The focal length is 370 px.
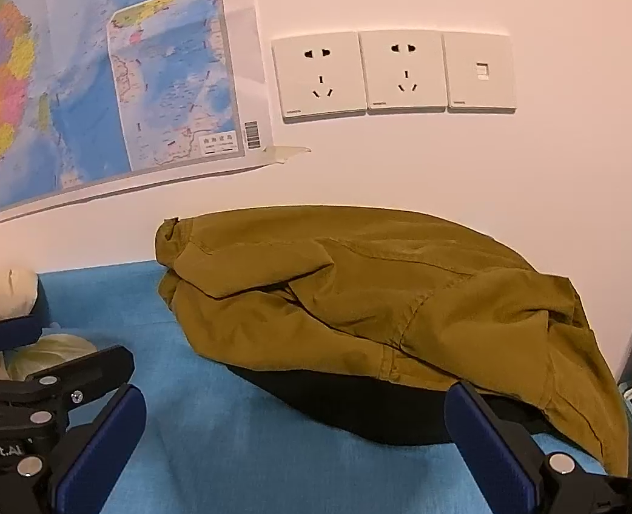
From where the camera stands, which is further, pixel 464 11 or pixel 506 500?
pixel 464 11

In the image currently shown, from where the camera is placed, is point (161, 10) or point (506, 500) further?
point (161, 10)

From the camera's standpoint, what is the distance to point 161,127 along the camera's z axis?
1.157 feet

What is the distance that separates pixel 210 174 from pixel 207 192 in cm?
2.0

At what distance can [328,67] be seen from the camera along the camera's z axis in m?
0.326

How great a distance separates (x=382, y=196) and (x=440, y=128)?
90mm

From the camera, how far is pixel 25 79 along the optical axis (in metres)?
0.319

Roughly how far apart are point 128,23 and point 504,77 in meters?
0.381

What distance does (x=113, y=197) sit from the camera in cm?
38.1

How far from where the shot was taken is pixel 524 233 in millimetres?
361

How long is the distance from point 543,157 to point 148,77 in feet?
1.348

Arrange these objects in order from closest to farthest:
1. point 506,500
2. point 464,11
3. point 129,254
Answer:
point 506,500
point 464,11
point 129,254

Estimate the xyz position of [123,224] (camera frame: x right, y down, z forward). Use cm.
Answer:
(-22.1, -4.0, 39.1)

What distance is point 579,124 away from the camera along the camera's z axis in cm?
30.6

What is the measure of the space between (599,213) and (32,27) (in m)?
0.701

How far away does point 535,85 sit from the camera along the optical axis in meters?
0.299

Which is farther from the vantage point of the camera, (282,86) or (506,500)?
(282,86)

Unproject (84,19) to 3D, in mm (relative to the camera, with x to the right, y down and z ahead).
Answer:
(-248, -271, 294)

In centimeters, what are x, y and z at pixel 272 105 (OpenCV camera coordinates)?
(-4.0, -14.9, 34.4)

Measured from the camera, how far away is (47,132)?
13.75 inches

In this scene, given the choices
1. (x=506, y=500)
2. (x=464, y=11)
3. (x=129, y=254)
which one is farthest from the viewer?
(x=129, y=254)

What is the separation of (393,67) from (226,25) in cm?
16.6

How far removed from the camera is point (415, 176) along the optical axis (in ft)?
1.170
